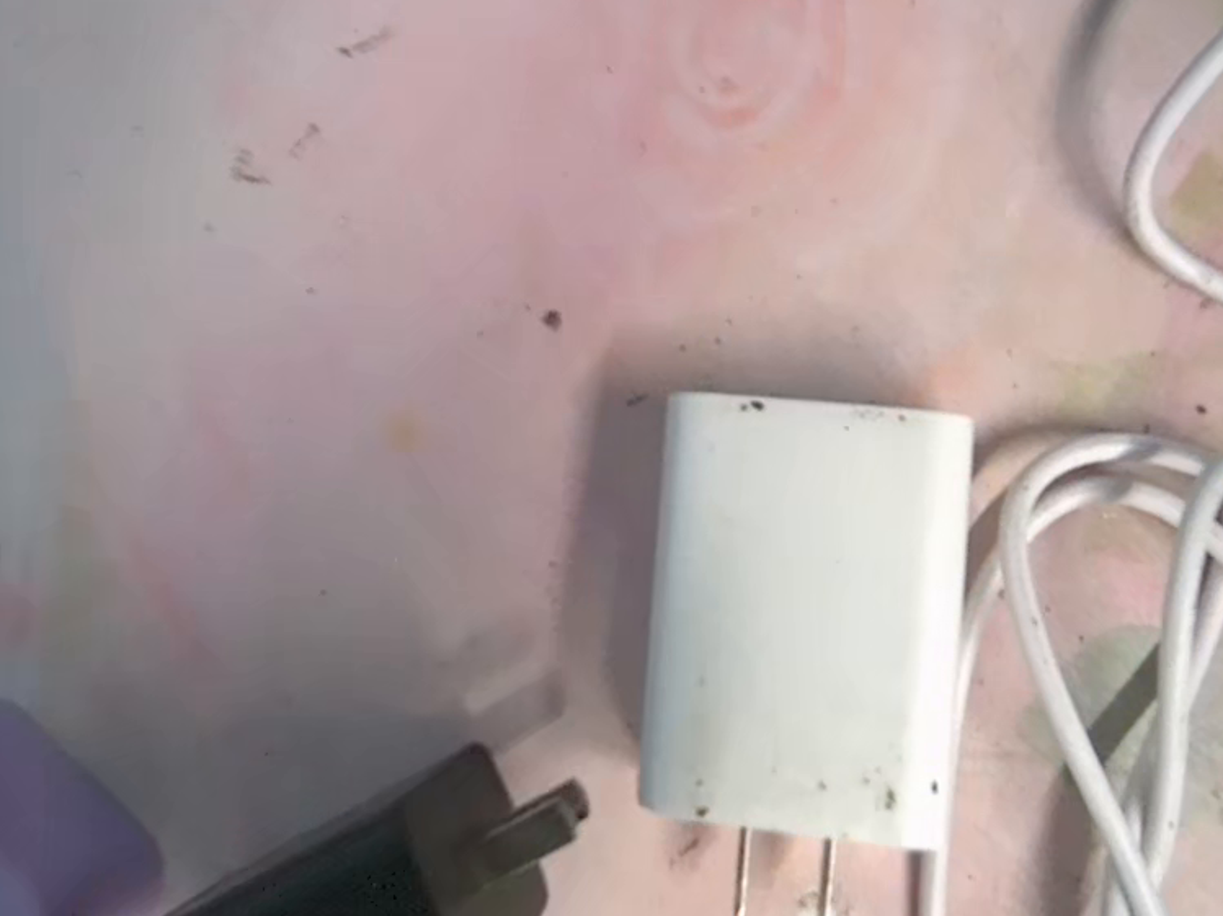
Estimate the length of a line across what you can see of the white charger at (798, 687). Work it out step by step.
Real size ≈ 4.5 cm
Edges: (643, 675), (955, 700)
Size in pixels = √((955 - 643)² + (700 - 675)²) = 313 px
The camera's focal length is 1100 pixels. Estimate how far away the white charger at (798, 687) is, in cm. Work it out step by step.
Distance from the camera = focal length · real size / size in pixels = 1100 · 4.5 / 313 = 15.8 cm
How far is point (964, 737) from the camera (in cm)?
17.6
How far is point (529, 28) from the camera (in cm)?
19.4
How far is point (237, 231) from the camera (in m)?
0.198
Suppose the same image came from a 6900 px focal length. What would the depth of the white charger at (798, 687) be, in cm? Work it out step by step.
Distance from the camera = focal length · real size / size in pixels = 6900 · 4.5 / 313 = 99.2 cm
